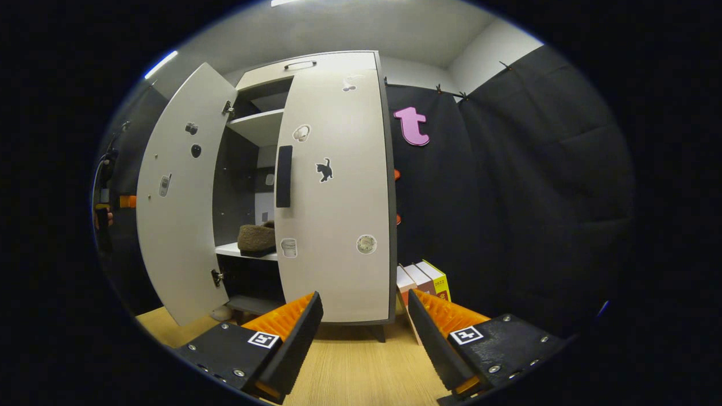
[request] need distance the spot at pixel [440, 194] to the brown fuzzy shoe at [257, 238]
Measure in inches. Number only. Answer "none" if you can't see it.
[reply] 32.8
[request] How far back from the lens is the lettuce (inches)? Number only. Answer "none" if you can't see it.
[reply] none
